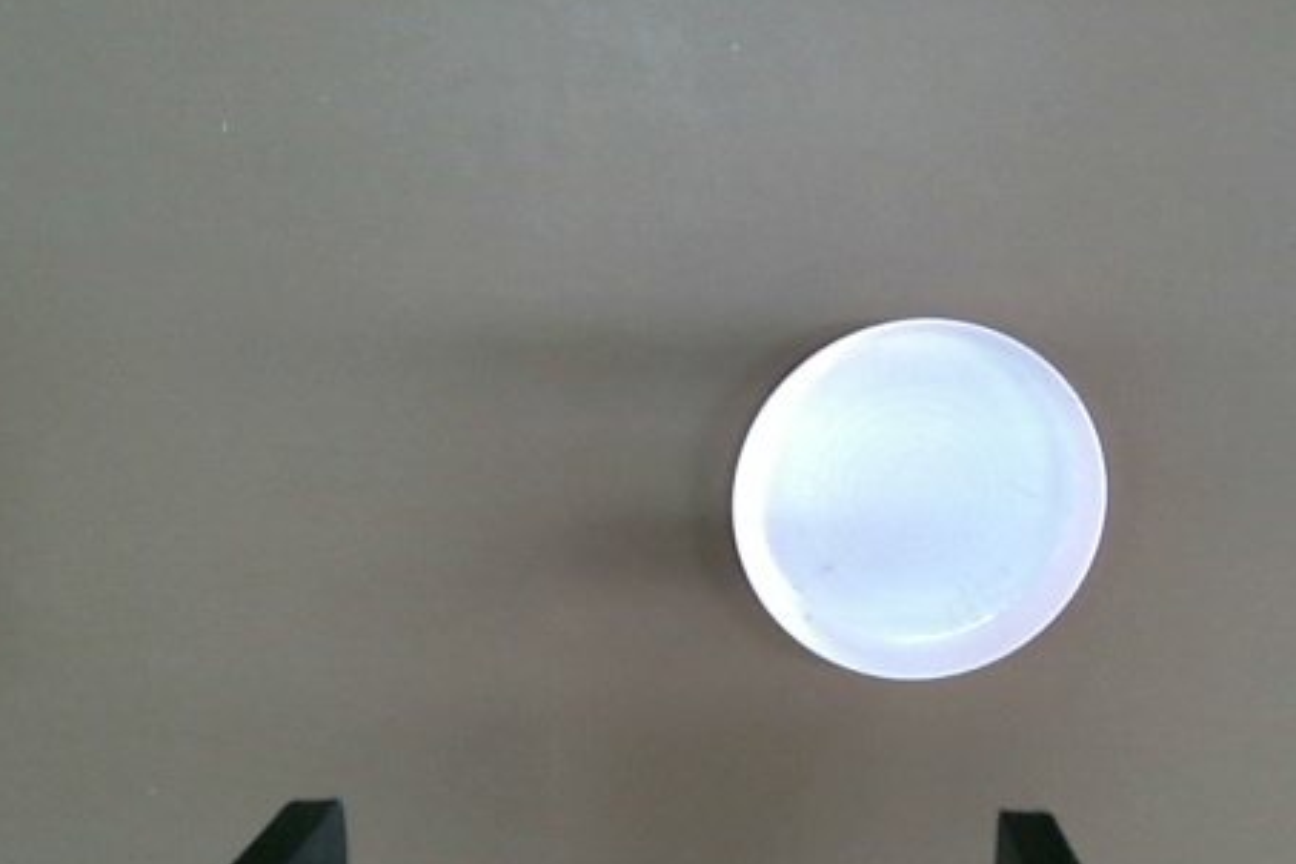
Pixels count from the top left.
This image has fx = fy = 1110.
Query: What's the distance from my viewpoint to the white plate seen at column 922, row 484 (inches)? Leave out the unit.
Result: 22.1
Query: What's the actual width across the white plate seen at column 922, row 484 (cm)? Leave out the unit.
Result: 18.5
